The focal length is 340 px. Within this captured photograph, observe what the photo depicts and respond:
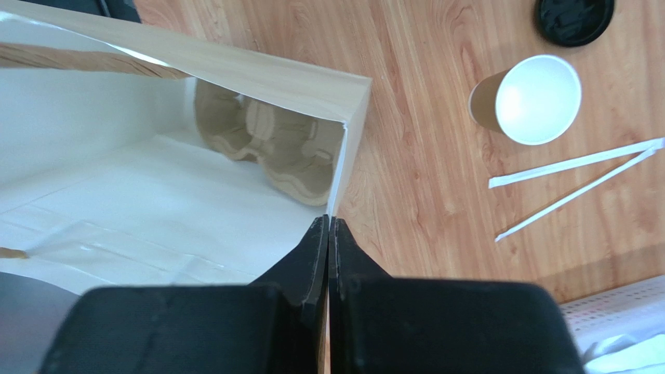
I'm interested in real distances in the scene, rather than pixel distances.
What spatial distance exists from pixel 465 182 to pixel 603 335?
245 mm

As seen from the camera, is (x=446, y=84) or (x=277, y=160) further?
(x=446, y=84)

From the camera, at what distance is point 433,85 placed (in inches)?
16.44

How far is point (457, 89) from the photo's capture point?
0.42 m

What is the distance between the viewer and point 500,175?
1.466ft

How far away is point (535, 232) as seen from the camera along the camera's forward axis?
1.532ft

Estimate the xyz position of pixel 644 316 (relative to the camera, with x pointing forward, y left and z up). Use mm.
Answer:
(413, -394, -162)

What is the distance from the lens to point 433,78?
41.6 cm

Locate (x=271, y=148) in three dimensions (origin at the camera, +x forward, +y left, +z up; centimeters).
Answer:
(37.9, 6.3, 4.2)

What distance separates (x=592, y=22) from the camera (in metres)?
0.40

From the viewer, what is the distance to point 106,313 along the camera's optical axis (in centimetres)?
3.3

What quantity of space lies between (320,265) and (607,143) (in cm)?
52.3

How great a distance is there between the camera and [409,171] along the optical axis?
17.28 inches

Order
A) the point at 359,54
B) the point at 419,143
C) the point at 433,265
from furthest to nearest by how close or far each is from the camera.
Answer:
the point at 433,265
the point at 419,143
the point at 359,54

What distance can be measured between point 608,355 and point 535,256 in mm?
145

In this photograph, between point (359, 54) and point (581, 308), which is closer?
point (359, 54)

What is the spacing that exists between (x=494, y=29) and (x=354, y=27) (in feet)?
0.57
